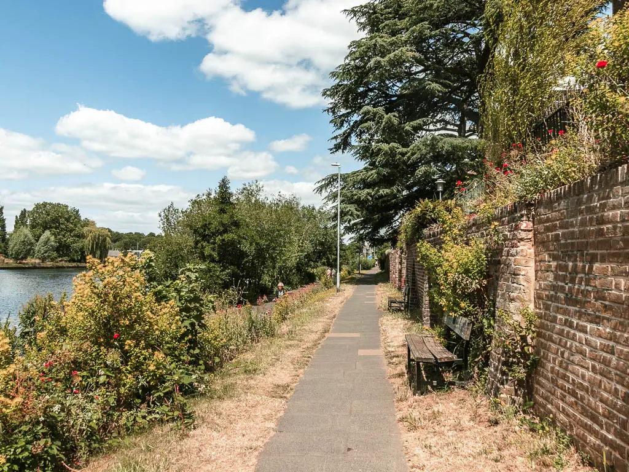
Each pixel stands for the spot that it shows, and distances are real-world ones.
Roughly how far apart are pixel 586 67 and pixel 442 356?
12.1ft

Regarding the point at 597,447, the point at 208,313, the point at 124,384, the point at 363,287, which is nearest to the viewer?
the point at 597,447

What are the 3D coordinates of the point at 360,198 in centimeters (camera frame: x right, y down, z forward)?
(277, -229, 2583)

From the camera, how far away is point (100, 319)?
472 centimetres

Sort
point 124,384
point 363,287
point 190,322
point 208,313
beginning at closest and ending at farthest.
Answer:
point 124,384 → point 190,322 → point 208,313 → point 363,287

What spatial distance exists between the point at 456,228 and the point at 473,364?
9.42ft

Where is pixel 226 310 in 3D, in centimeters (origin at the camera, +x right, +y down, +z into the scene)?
(-192, 163, 934)

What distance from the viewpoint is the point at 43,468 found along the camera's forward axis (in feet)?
11.7

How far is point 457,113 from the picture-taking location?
25.7 meters

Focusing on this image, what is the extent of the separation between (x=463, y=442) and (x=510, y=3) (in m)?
10.9

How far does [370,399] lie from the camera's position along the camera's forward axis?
570 cm

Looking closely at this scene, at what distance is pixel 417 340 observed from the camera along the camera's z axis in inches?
271

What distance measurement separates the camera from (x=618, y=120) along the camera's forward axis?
11.3 feet

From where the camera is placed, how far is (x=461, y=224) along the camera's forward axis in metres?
7.76

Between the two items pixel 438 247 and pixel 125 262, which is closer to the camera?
pixel 125 262

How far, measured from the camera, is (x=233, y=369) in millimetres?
7109

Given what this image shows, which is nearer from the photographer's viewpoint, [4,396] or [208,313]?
[4,396]

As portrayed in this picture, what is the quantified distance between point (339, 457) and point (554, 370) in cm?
213

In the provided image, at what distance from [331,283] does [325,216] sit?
1214cm

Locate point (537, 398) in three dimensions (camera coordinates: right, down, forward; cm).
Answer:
(219, 160, 420)

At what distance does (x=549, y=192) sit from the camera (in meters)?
4.20

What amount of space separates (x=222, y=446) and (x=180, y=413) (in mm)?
731

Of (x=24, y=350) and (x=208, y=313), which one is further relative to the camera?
(x=208, y=313)
